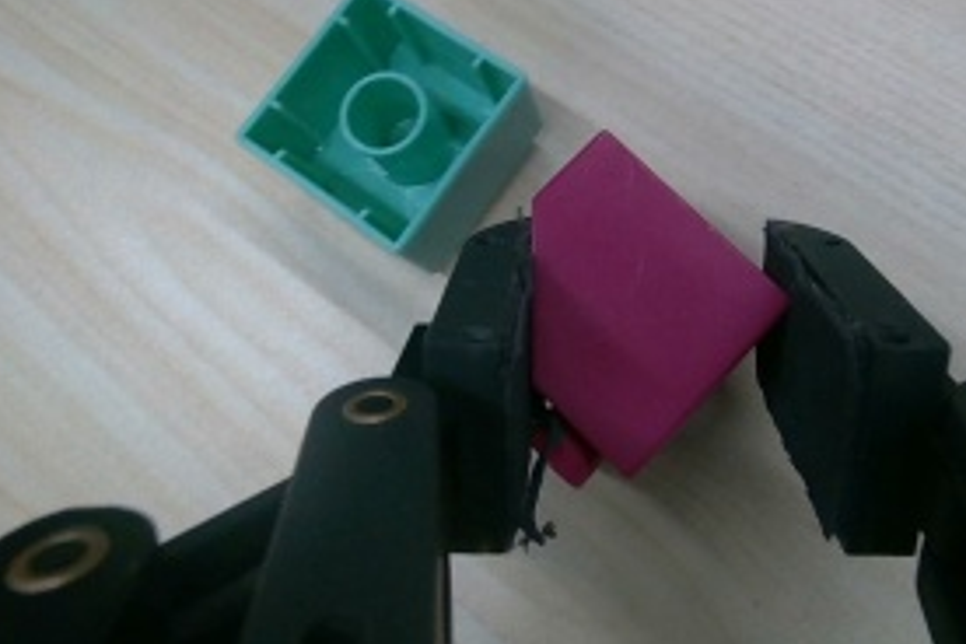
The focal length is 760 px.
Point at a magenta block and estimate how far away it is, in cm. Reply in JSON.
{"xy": [656, 306], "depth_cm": 8.9}
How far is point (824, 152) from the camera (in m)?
0.128
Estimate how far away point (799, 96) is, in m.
0.131
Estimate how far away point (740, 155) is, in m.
0.129
